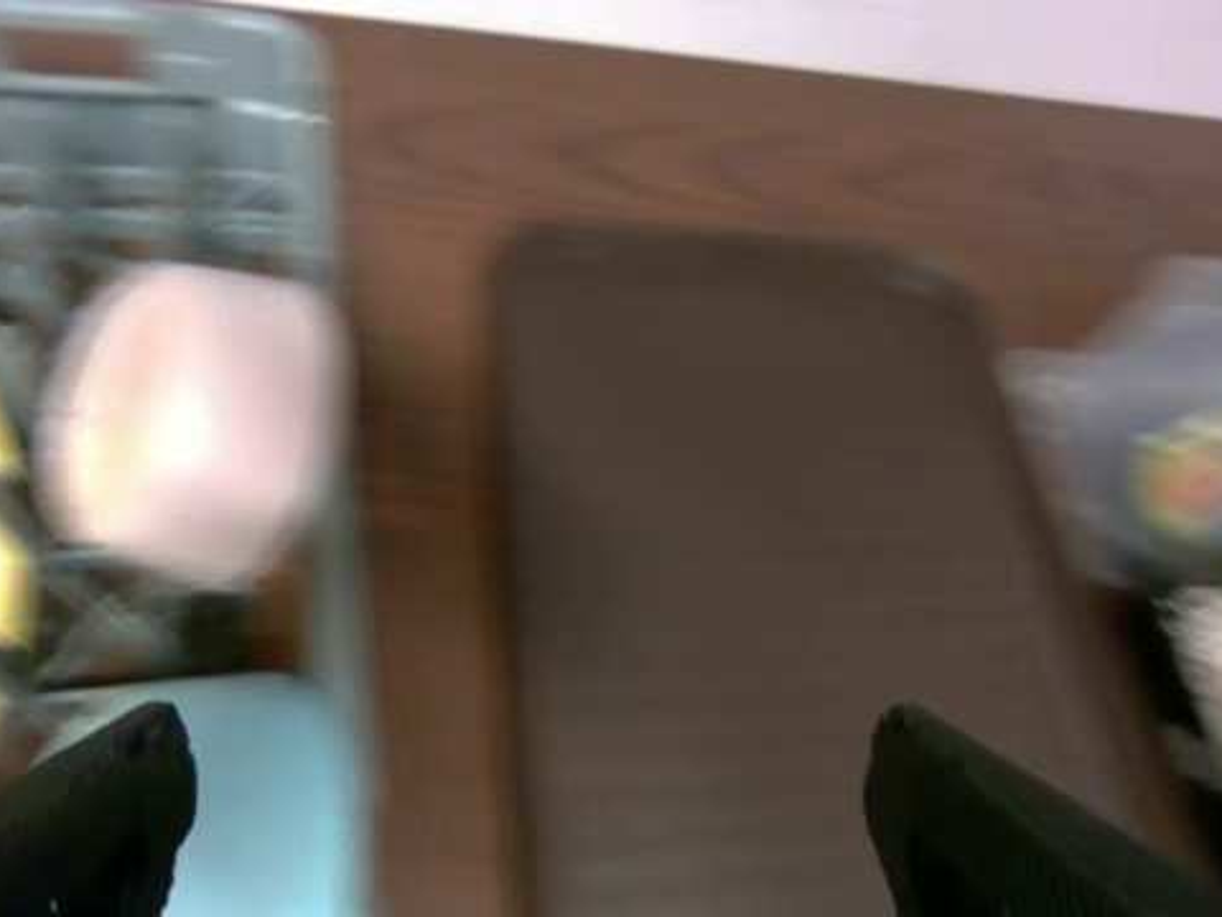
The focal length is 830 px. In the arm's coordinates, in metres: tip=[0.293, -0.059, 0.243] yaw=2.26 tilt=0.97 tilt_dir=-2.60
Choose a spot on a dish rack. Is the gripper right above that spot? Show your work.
Dish rack: at (34, 174)
Spot straight below the gripper: (373, 853)
Gap right in the image ≈ -0.185 m
Gap up in the image ≈ 0.279 m
Image right, in the arm's axes = (cos(yaw), sin(yaw)) = (cos(2.26), sin(2.26)) = (-0.636, 0.772)
Image up, in the arm's axes = (-sin(yaw), cos(yaw)) = (-0.772, -0.636)
Move = gap right · image right + gap up · image up = -0.185 · (-0.636, 0.772) + 0.279 · (-0.772, -0.636) = (-0.098, -0.320) m
Target = tip + move = (0.293, -0.059) + (-0.098, -0.320) = (0.195, -0.379) m
Length of the move = √((-0.098)² + (-0.320)²) = 0.335 m
Lined up (within 0.02 m)? 0.335 ≥ 0.02, so no
